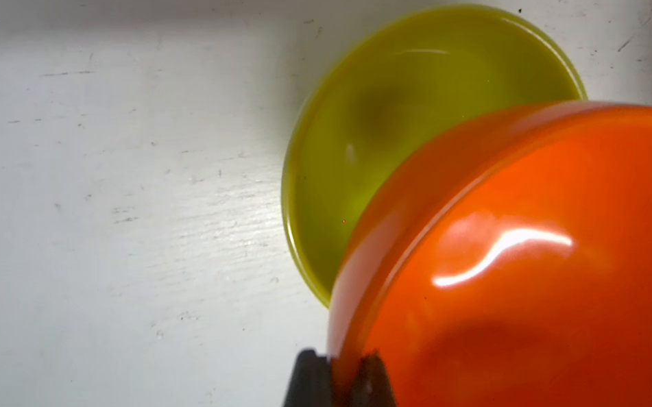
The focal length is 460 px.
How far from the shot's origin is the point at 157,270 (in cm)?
20.8

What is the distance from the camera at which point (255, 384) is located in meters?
0.242

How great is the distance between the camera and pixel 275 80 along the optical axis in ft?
0.608

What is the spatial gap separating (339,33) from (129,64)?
3.24 inches

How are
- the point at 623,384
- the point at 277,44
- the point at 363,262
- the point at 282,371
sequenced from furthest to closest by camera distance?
the point at 282,371, the point at 277,44, the point at 623,384, the point at 363,262

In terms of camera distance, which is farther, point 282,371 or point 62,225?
point 282,371

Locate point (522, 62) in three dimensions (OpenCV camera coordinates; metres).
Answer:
(0.069, -0.046, 0.153)

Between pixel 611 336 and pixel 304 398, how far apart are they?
0.333 feet

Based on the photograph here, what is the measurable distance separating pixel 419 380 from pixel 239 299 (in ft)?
0.328

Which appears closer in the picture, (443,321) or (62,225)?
(443,321)

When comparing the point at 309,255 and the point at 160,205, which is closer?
the point at 309,255

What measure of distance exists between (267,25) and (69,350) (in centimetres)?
15.5

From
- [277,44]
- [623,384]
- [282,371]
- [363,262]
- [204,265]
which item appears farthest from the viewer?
[282,371]

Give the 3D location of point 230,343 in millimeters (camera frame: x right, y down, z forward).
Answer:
(-44, 58, 230)

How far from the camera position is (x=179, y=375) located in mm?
231

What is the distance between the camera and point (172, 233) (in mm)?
203

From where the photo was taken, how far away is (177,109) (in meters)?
0.182

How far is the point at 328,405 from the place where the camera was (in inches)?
3.41

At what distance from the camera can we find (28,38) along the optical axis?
163 millimetres

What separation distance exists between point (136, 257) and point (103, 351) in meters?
0.044

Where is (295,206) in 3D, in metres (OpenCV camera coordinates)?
(-0.009, 0.000, 0.149)

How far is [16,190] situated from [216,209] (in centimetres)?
7.5

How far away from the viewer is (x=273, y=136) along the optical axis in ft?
0.638
